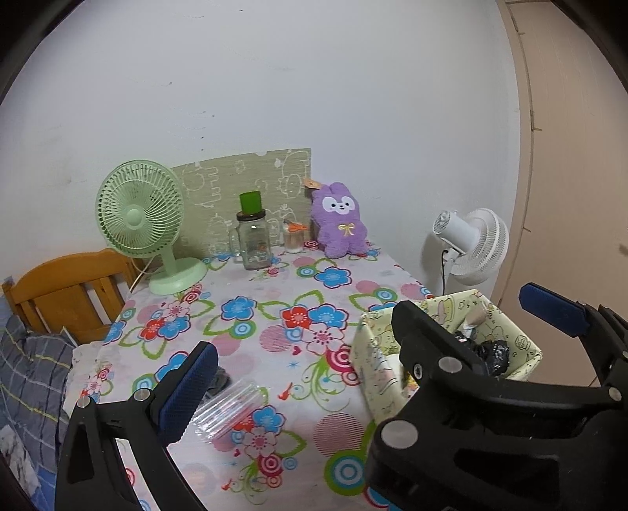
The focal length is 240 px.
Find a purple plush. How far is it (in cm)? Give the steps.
Position in the image: (334, 206)
Edges: (318, 226), (359, 215)
Apparent span = sqrt((359 - 318)**2 + (226 - 215)**2) = 42 px
Actual span ~ 11.9 cm
Distance = focal length * actual span / apparent span = 240 * 11.9 / 42 = 68.0 cm
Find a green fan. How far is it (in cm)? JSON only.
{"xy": [140, 197], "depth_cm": 36.2}
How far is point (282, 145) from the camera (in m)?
0.607
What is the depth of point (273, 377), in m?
0.318
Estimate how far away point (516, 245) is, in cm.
93.6
